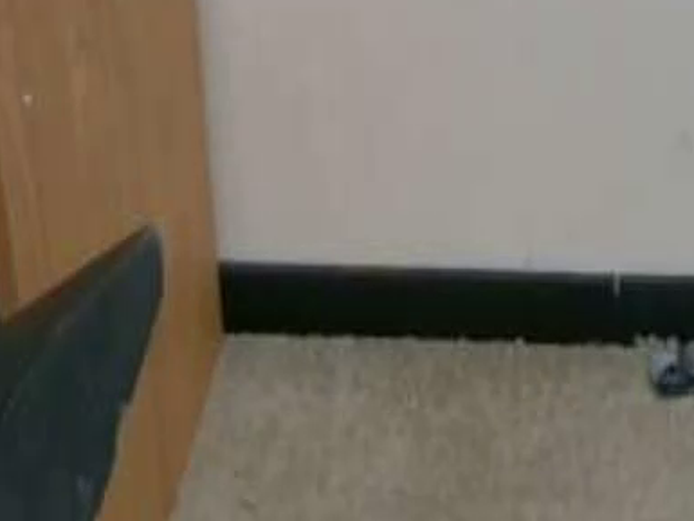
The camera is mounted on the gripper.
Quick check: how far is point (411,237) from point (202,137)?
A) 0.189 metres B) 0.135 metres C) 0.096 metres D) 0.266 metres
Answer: A) 0.189 metres
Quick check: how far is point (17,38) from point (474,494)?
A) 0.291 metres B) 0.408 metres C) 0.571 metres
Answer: B) 0.408 metres
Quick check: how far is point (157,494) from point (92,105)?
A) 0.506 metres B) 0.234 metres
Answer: B) 0.234 metres
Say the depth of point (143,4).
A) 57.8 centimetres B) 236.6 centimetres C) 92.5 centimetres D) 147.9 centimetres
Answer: A) 57.8 centimetres
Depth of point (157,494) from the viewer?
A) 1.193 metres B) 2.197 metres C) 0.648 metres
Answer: C) 0.648 metres
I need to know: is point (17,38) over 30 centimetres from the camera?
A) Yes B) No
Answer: A) Yes
